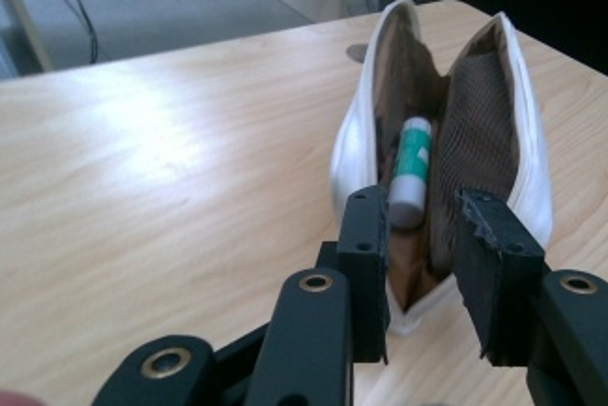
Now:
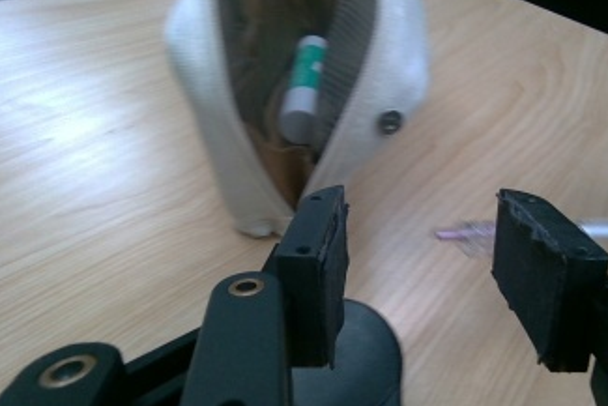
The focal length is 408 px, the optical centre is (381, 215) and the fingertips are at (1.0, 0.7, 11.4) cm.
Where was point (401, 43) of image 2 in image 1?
[536, 191]
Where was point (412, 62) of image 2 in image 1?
[543, 207]
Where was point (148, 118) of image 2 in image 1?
[269, 185]
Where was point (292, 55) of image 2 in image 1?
[399, 139]
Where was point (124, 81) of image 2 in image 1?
[249, 144]
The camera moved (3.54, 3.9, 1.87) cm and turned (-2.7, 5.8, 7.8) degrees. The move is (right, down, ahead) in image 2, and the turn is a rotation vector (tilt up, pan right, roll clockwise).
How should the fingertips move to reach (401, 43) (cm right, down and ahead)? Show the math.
Match in image 1: (536, 191)
Lens distortion: small
Without the rotation = (536, 191) rotated by (2.7, -5.8, -7.8) degrees = (485, 155)
Disparity in y = 155 - 43 = 112 px
Pixels from centre = 155 - 215 = -60 px
Depth = (focal length * move down - pixels from centre * move ahead) / disparity = (408 * 3.9 - (-60) * 1.87) / 112 = (1591.2 - (-112.2)) / 112 = 1703.4 / 112 = 15.2 cm
Right of the camera = (x - centre x) * depth / focal length = (401 - 381) * 15.2 / 408 = 0.7 cm
Down from the camera = (y - centre y) * depth / focal length = (43 - 215) * 15.2 / 408 = -6.4 cm
Offset = (right, down, depth) - fingertips = (0.7, -6.4, 15.2) - (1.0, 0.7, 11.4) = (-0.3, -7.1, 3.8) cm
Between the fingers? no
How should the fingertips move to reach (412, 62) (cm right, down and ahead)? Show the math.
Match in image 1: (543, 207)
Lens distortion: small
Without the rotation = (543, 207) rotated by (2.7, -5.8, -7.8) degrees = (494, 170)
Disparity in y = 170 - 62 = 108 px
Pixels from centre = 170 - 215 = -45 px
Depth = (focal length * move down - pixels from centre * move ahead) / disparity = (408 * 3.9 - (-45) * 1.87) / 108 = (1591.2 - (-84.15)) / 108 = 1675.35 / 108 = 15.5 cm
Right of the camera = (x - centre x) * depth / focal length = (412 - 381) * 15.5 / 408 = 1.2 cm
Down from the camera = (y - centre y) * depth / focal length = (62 - 215) * 15.5 / 408 = -5.8 cm
Offset = (right, down, depth) - fingertips = (1.2, -5.8, 15.5) - (1.0, 0.7, 11.4) = (0.2, -6.5, 4.1) cm
Between the fingers? no
